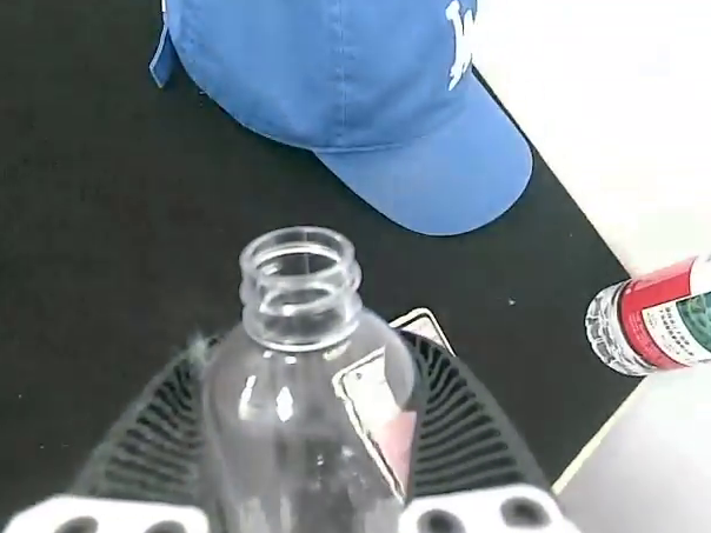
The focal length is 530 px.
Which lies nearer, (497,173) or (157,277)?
(157,277)

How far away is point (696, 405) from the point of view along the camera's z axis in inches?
14.78

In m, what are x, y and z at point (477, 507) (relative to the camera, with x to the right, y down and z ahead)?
(0.018, 0.035, 0.079)

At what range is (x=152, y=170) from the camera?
0.949 ft

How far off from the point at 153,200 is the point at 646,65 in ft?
1.011

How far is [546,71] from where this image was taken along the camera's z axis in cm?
37.6

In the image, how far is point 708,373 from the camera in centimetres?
38.4

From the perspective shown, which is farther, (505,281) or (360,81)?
(505,281)

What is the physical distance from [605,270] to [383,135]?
19.1 cm

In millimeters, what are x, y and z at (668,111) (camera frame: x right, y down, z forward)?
(198, -99, 342)

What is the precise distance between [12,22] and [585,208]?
0.377 meters

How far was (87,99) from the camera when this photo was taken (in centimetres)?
28.8

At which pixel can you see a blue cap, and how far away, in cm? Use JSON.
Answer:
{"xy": [333, 80], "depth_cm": 27.3}

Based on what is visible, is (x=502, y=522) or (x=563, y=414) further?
(x=563, y=414)

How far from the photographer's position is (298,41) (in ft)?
0.879

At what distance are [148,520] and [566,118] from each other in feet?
1.251

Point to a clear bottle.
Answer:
(299, 281)

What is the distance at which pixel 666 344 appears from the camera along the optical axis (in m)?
0.298

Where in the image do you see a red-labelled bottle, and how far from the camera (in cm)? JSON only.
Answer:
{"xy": [662, 311], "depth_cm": 29.6}

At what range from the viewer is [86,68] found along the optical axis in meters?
0.293
